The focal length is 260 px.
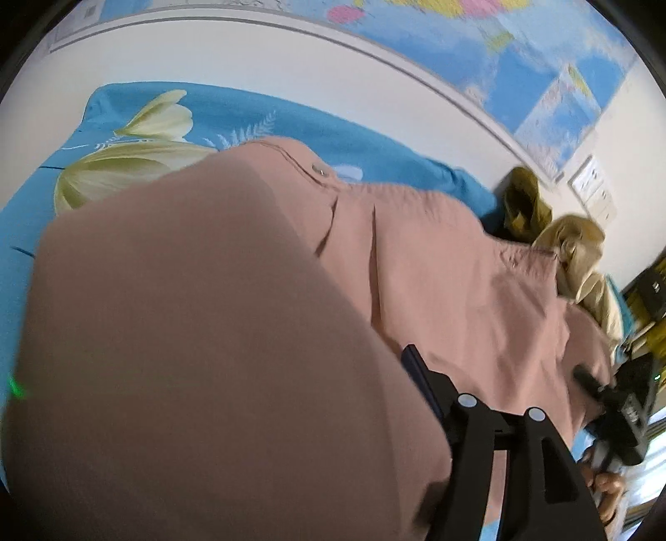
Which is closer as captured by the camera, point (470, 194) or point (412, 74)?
point (412, 74)

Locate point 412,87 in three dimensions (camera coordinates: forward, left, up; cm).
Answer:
(22.7, -9.4, 23.7)

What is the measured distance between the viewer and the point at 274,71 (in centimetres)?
21.4

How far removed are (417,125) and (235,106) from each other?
0.226 metres

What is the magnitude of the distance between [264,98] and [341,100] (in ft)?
0.300

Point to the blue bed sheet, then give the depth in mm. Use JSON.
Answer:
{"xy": [258, 121], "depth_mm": 245}

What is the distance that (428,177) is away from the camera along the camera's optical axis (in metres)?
0.311

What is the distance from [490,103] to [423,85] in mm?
99

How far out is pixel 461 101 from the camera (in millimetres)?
231

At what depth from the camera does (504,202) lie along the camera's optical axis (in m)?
0.331

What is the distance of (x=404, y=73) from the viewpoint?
21.3 centimetres

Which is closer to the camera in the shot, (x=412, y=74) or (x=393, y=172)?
(x=412, y=74)

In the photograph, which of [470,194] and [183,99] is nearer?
[183,99]

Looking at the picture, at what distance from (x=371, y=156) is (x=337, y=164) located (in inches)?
1.77

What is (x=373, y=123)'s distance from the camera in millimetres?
272

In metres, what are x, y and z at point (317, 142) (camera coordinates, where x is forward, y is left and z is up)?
(0.271, 0.019, 0.172)

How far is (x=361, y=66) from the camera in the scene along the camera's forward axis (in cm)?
21.0

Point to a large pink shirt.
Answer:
[437,271]

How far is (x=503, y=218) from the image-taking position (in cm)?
34.1
